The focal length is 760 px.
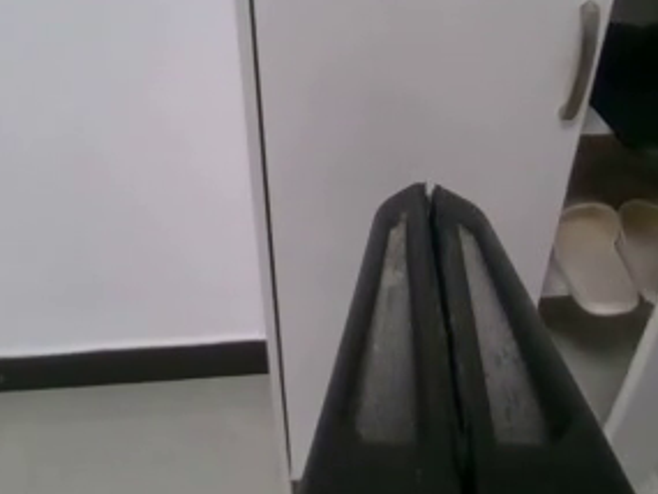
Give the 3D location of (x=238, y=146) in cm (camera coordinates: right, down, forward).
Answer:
(-10.5, -11.8, 89.7)

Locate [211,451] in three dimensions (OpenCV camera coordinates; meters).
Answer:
(-0.165, 0.288, 1.073)

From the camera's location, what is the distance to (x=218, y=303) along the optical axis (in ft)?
3.518

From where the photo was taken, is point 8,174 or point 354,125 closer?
point 354,125

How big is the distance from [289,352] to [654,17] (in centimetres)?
53.9

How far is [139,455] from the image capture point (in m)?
1.068

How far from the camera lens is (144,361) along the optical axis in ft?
3.674

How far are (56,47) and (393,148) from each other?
424 mm

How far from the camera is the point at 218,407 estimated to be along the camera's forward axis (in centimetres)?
111.8

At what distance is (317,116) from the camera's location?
53.8 centimetres

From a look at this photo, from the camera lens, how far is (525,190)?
0.611 m

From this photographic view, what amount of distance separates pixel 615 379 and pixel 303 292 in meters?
0.494

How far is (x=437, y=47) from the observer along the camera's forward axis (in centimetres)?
51.3

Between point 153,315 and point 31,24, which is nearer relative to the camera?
point 31,24

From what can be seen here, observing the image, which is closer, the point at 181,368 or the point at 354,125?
the point at 354,125

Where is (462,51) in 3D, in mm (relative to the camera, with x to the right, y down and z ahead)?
(93, -134, 518)

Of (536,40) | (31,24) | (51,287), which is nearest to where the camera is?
(536,40)

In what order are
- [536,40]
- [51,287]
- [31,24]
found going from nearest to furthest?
[536,40], [31,24], [51,287]

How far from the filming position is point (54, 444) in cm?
108.0

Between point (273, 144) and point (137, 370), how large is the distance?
0.679 meters

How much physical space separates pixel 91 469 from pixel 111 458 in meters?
0.030

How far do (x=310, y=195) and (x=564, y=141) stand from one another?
0.201 m

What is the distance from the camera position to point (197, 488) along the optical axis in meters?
1.035
